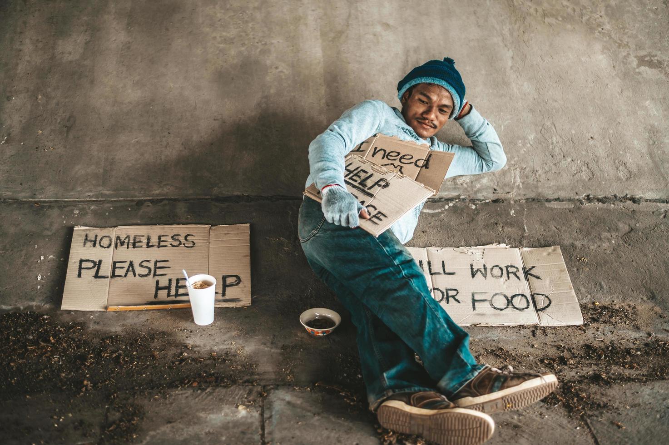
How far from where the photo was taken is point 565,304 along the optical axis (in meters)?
2.23

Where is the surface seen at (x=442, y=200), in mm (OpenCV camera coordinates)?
(583, -122, 2543)

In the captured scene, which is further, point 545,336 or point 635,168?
point 635,168

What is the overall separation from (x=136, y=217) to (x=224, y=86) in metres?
0.83

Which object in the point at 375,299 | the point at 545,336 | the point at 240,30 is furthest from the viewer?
the point at 240,30

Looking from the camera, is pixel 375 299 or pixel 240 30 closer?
pixel 375 299

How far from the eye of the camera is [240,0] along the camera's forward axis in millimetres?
2629

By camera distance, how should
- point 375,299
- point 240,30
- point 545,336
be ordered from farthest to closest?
point 240,30
point 545,336
point 375,299

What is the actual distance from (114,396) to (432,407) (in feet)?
3.62

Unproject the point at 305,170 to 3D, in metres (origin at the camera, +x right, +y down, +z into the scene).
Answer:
(-0.15, -0.28, 2.49)

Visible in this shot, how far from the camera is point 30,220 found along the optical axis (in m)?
2.27

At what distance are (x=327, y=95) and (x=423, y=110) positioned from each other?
2.02 feet

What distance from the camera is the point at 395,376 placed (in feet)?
5.24

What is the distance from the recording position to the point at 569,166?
2.62 meters

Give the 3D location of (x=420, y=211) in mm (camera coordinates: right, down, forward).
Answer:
(424, -55, 2322)

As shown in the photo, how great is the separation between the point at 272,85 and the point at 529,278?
5.45 ft

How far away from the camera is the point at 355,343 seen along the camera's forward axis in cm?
200

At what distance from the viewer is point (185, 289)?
2.14 meters

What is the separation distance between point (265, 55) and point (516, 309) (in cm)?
184

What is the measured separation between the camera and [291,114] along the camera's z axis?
2.53 m

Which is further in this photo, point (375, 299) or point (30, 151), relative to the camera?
point (30, 151)

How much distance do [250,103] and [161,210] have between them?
2.39 ft

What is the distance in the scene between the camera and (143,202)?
2.36 meters
